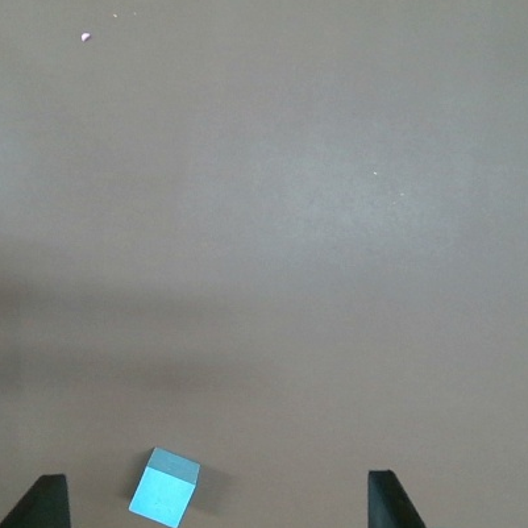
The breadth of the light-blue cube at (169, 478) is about 59 mm.
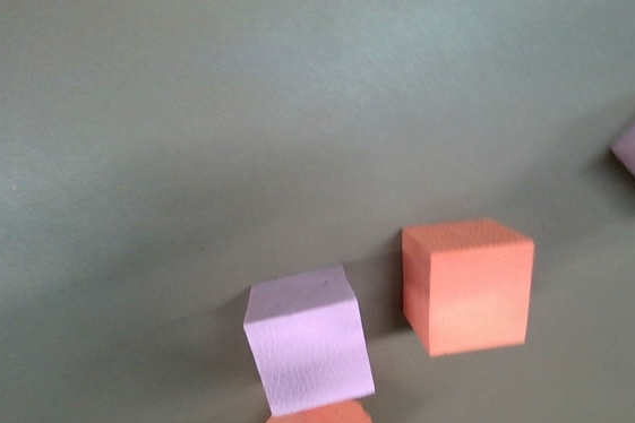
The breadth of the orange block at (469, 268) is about 78 mm.
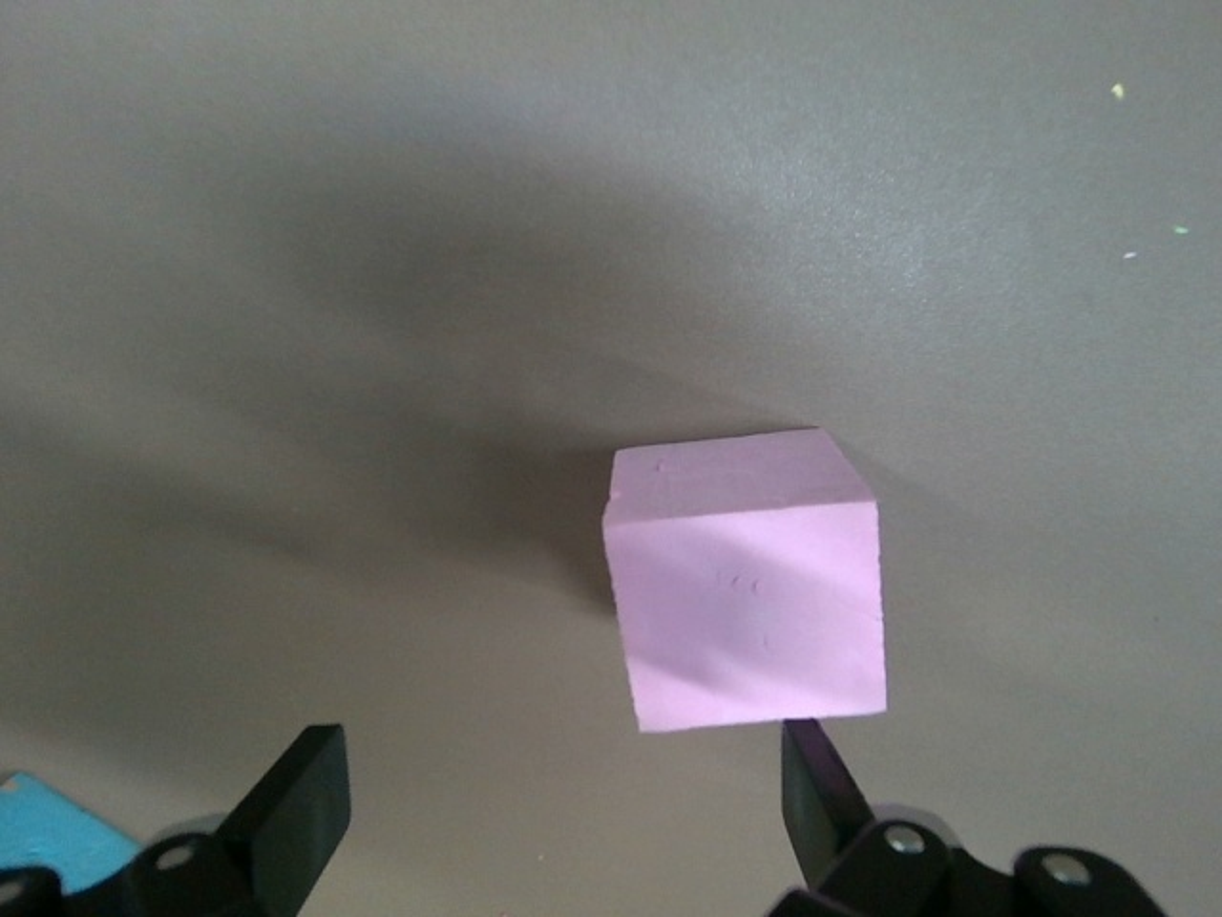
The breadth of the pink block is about 61 mm.
